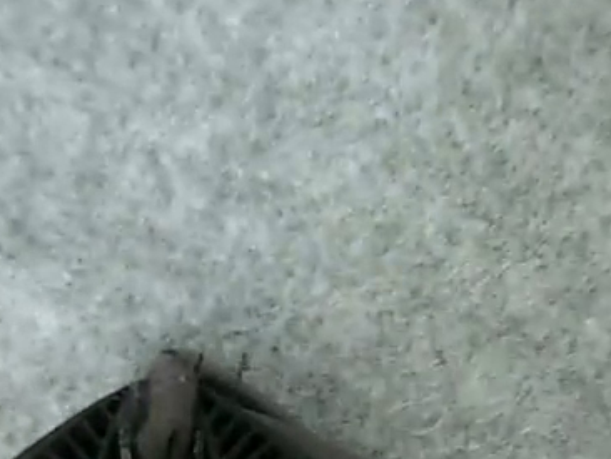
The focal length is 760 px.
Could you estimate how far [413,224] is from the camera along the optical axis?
12.8cm

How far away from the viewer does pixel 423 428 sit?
0.137 m

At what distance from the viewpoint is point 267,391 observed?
12.7 centimetres

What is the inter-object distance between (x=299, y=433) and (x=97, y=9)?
0.250 ft

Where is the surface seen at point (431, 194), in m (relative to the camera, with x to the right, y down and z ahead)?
(0.020, -0.006, 0.128)

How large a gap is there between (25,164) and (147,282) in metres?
0.026

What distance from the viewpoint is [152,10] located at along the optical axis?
0.359ft

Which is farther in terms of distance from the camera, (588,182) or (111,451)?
(588,182)

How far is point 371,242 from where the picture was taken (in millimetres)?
127

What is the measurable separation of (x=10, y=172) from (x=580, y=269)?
0.316ft

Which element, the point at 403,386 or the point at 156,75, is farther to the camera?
the point at 403,386

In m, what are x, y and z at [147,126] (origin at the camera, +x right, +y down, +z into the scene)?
(-0.023, -0.016, 0.113)

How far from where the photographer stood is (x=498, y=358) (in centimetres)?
13.8

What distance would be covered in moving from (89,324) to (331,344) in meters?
0.041

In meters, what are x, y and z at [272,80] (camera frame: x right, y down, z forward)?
(-0.005, -0.022, 0.117)

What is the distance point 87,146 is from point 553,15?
0.245 feet

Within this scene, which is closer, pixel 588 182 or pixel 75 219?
pixel 75 219

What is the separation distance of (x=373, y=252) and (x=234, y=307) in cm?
2.5

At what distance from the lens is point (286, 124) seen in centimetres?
11.9

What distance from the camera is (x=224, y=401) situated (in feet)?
0.378

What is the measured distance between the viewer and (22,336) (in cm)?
11.3
